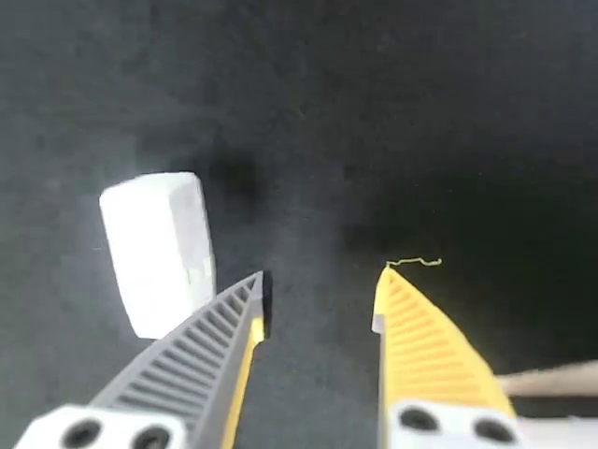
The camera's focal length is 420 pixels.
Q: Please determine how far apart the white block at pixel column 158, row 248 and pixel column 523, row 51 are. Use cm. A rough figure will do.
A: Approximately 12 cm
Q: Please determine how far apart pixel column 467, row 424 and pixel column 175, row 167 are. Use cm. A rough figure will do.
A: Approximately 12 cm
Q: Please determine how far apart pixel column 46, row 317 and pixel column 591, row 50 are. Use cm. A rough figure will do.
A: Approximately 22 cm
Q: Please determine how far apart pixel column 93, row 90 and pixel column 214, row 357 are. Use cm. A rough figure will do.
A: Approximately 12 cm
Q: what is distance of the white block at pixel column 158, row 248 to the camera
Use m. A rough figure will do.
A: Approximately 0.13 m
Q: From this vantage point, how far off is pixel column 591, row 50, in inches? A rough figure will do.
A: Approximately 5 in
